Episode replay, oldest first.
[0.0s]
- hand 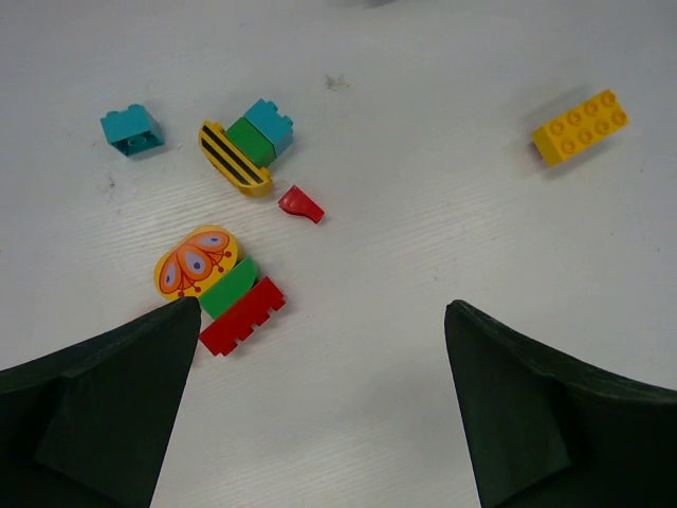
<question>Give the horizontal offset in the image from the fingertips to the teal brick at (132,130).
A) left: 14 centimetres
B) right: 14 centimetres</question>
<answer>A</answer>
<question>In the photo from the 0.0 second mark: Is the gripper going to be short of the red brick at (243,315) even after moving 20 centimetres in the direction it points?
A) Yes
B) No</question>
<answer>B</answer>
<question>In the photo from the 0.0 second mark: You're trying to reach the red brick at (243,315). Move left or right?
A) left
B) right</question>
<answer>A</answer>
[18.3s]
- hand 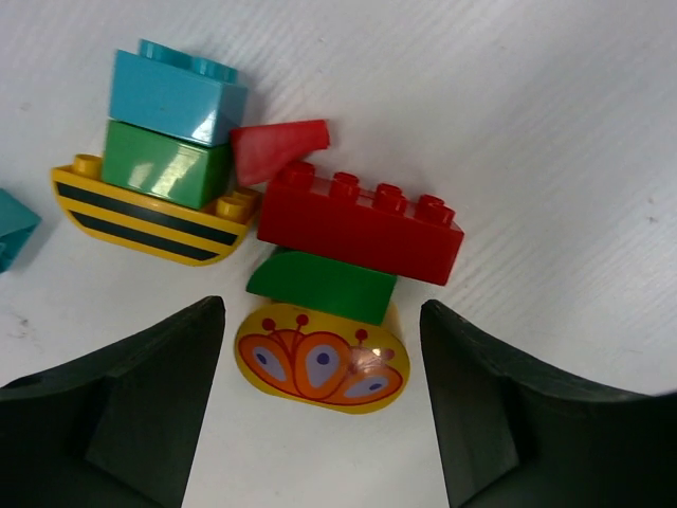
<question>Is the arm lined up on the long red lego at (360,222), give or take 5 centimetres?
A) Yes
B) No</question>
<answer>A</answer>
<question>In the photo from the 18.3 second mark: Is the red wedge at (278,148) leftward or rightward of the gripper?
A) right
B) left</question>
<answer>B</answer>
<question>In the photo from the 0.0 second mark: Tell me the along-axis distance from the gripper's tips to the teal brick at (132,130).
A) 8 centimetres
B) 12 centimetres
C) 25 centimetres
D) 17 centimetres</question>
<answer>D</answer>
